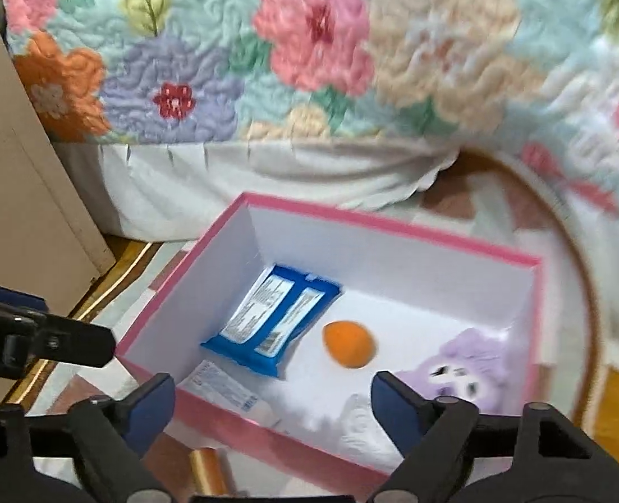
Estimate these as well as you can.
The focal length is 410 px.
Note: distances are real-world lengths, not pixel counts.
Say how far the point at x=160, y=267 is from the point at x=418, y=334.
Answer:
310 mm
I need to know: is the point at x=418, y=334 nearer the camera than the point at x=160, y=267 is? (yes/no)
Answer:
yes
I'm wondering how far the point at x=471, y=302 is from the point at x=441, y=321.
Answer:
39 mm
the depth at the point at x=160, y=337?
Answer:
322 mm
